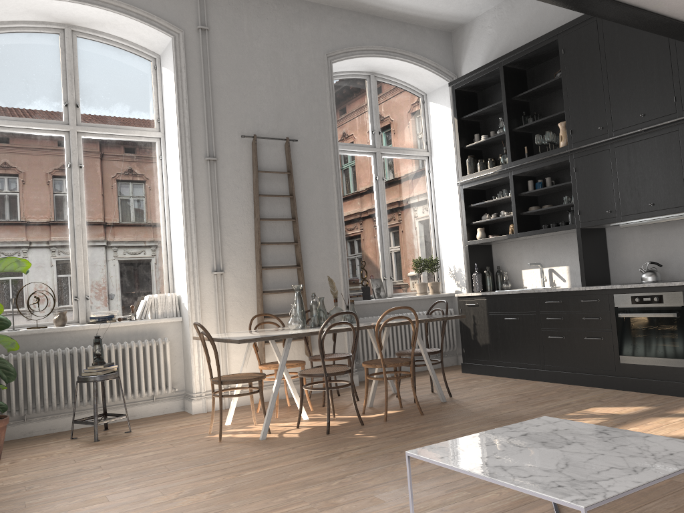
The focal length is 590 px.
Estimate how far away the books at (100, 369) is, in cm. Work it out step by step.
Opposite edges: (82, 371), (118, 367)
Real span ≈ 31.0 cm
Span in pixels = √((118 - 82)² + (371 - 367)²) = 36 px
Distance from the camera = focal length × real span / span in pixels = 590 × 31.0 / 36 = 508.1 cm
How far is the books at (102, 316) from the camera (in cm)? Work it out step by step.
Opposite edges: (89, 317), (115, 315)
Real span ≈ 24.6 cm
Span in pixels = √((115 - 89)² + (317 - 315)²) = 26 px
Distance from the camera = focal length × real span / span in pixels = 590 × 24.6 / 26 = 558.2 cm
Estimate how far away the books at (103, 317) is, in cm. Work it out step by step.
Opposite edges: (89, 319), (114, 317)
Real span ≈ 24.1 cm
Span in pixels = √((114 - 89)² + (319 - 317)²) = 25 px
Distance from the camera = focal length × real span / span in pixels = 590 × 24.1 / 25 = 568.8 cm
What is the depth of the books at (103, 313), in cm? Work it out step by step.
Opposite edges: (90, 313), (118, 312)
Real span ≈ 27.4 cm
Span in pixels = √((118 - 90)² + (313 - 312)²) = 28 px
Distance from the camera = focal length × real span / span in pixels = 590 × 27.4 / 28 = 577.4 cm
